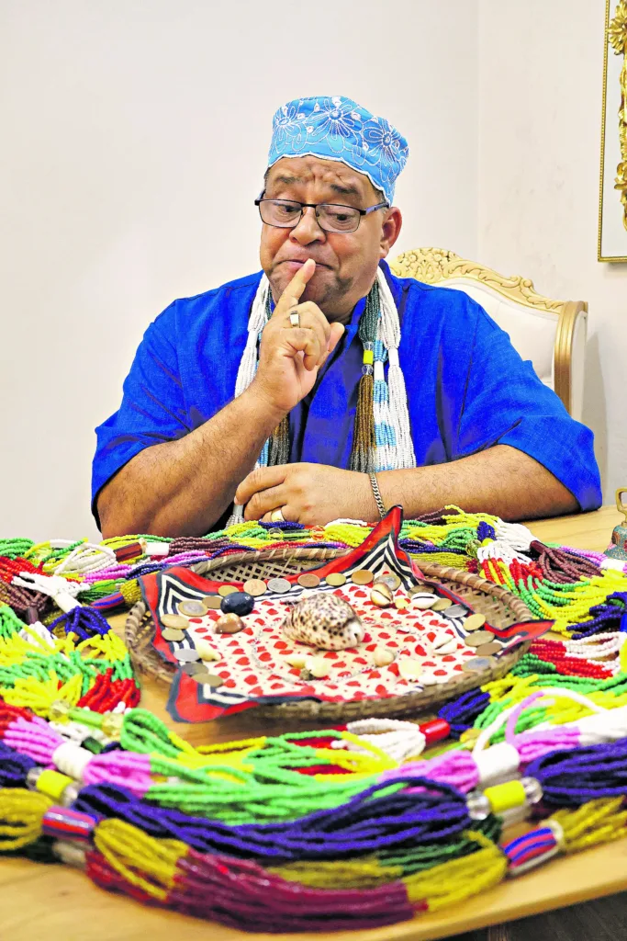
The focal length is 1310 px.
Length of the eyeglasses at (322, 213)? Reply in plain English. Maybe 16 cm.
